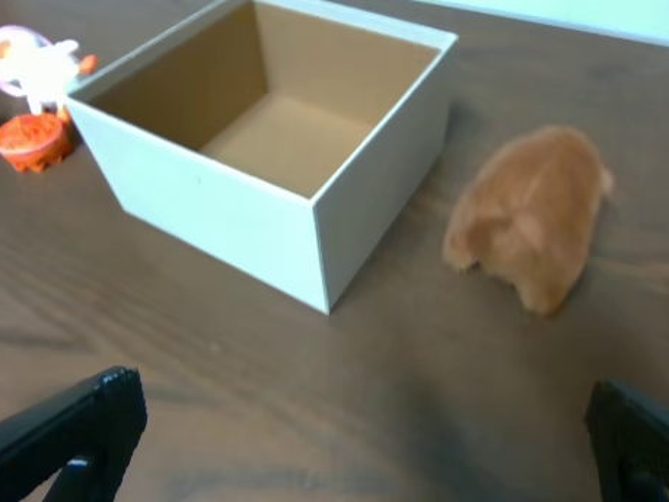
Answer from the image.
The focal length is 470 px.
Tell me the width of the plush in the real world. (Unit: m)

About 0.076 m.

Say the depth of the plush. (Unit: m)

It's roughly 0.264 m from the lens.

